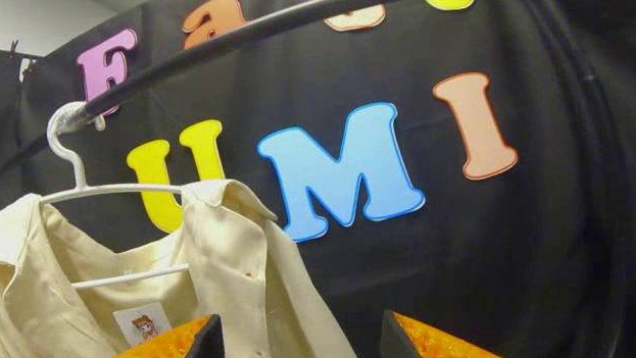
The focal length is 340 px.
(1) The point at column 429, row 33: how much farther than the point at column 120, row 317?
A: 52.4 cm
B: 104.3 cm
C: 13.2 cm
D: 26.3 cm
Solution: A: 52.4 cm
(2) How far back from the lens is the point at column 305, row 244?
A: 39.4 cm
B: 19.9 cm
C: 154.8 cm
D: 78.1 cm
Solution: D: 78.1 cm
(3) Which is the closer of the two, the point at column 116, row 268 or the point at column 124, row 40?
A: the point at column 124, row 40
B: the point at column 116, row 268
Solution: B: the point at column 116, row 268
